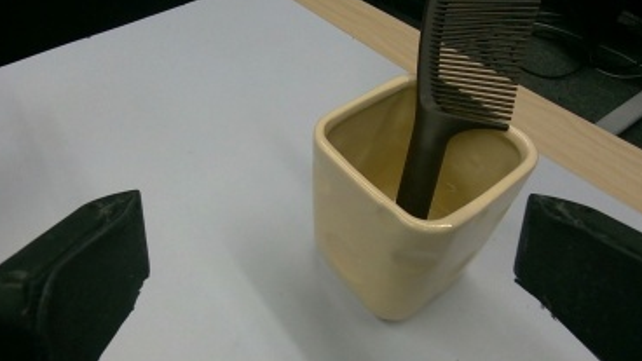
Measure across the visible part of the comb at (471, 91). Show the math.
True size ≈ 4.5 cm
Endpoints: (417, 77), (513, 103)
Size in pixels = √((513 − 417)² + (103 − 77)²) = 99 px
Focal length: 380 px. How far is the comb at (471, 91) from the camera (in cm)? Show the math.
Distance = focal length × true size / size in pixels = 380 × 4.5 / 99 = 17.3 cm
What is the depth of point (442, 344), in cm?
21.9
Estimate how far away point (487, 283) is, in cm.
24.1
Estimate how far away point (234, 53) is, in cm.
42.1
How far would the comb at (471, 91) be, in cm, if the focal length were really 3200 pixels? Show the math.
Distance = focal length × true size / size in pixels = 3200 × 4.5 / 99 = 145.5 cm
